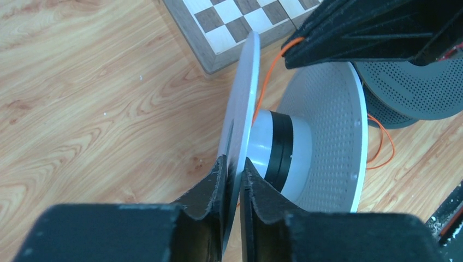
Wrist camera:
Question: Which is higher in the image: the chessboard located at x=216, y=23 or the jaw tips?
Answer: The chessboard located at x=216, y=23

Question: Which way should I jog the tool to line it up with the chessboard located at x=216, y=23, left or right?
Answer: Left

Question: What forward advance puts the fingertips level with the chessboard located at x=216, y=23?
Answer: 23.0 cm

